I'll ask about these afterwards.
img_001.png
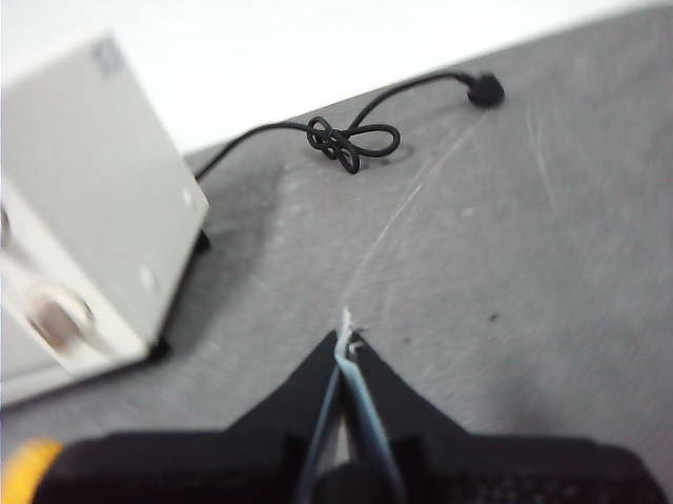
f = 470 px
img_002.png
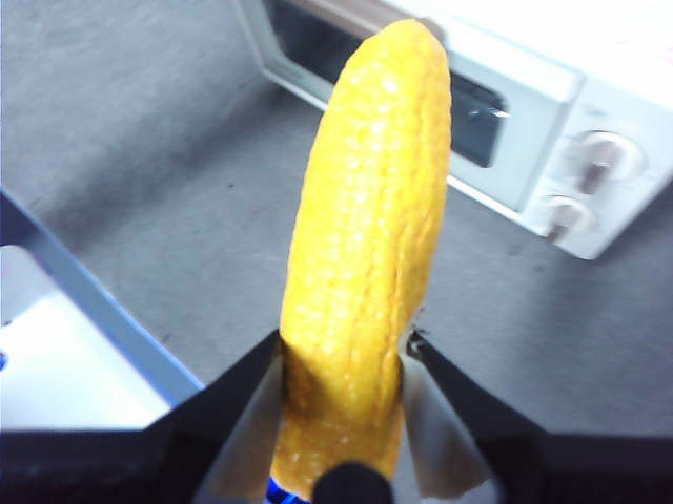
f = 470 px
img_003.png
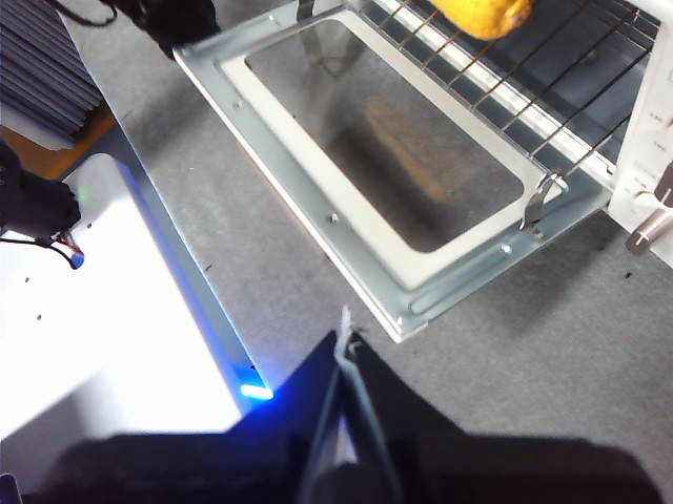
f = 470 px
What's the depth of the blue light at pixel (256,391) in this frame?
38.7cm
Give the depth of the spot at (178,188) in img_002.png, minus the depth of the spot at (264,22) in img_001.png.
-19.2cm
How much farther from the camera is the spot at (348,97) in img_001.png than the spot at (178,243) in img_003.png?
29.3cm
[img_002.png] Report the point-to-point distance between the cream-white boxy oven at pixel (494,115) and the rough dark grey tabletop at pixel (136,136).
38.7cm
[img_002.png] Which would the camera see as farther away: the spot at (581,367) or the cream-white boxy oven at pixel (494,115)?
the spot at (581,367)
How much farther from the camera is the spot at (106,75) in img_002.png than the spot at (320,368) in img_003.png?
45.5cm
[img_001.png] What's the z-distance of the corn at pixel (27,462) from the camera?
29.3cm
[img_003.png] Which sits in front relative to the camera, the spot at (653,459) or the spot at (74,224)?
the spot at (653,459)
